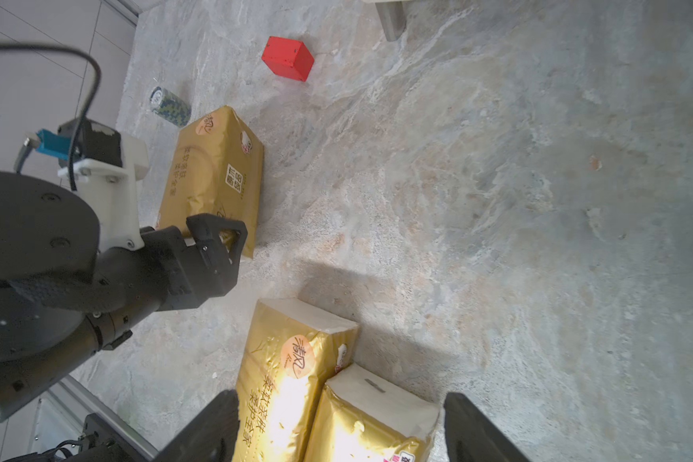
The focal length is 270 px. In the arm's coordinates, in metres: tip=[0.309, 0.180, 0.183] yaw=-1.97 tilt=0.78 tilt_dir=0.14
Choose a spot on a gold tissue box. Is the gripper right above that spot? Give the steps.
Gold tissue box: pixel (373, 429)
Where the gripper would land: (423, 343)
Offset right in the picture: about -0.022 m
Offset up in the picture: about -0.045 m
Picture right, in the arm's axes = (cos(yaw), sin(yaw)) = (cos(-1.97), sin(-1.97)) = (-0.389, -0.921)
Picture up, in the arm's axes = (-sin(yaw), cos(yaw)) = (0.921, -0.389)
Move = offset right * picture right + offset up * picture up = -0.022 * (-0.389, -0.921) + (-0.045) * (0.921, -0.389) = (-0.033, 0.038) m
Target = tip + move = (0.309, 0.180) + (-0.033, 0.038) = (0.276, 0.218) m
Length of the move = sqrt((-0.033)^2 + 0.038^2) = 0.050 m
Lined up (within 0.02 m)? 0.050 >= 0.02, so no
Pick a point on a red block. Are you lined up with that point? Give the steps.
Red block: pixel (286, 56)
Where the gripper would land: (423, 343)
Offset right in the picture: about -0.142 m
Offset up in the picture: about 0.309 m
Picture right, in the arm's axes = (cos(yaw), sin(yaw)) = (cos(-1.97), sin(-1.97)) = (-0.389, -0.921)
Picture up, in the arm's axes = (-sin(yaw), cos(yaw)) = (0.921, -0.389)
Move = offset right * picture right + offset up * picture up = -0.142 * (-0.389, -0.921) + 0.309 * (0.921, -0.389) = (0.340, 0.011) m
Target = tip + move = (0.309, 0.180) + (0.340, 0.011) = (0.649, 0.191) m
Length of the move = sqrt(0.340^2 + 0.011^2) = 0.340 m
Lined up (within 0.02 m)? 0.340 >= 0.02, so no
